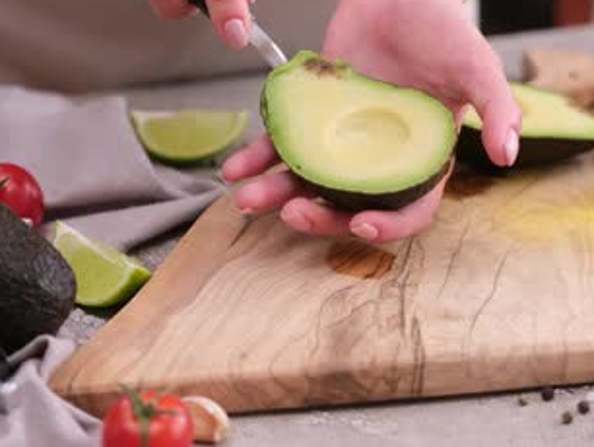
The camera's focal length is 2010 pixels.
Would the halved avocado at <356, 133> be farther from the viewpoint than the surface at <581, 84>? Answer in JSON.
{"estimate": false}
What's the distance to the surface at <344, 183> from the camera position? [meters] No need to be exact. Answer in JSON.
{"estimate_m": 0.91}
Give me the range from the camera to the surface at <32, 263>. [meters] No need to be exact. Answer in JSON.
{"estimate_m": 0.85}
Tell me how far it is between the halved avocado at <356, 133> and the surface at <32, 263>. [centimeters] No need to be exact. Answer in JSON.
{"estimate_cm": 17}
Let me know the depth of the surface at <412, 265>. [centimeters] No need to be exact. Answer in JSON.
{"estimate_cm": 93}
